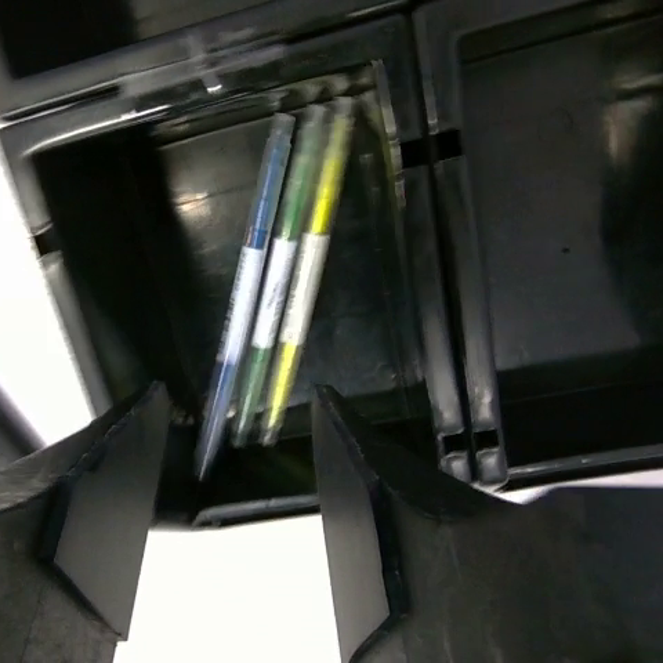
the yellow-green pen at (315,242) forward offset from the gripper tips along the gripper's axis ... 89mm
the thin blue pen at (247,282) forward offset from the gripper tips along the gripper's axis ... 81mm
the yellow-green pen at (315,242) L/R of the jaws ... right
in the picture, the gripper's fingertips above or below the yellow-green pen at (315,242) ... below
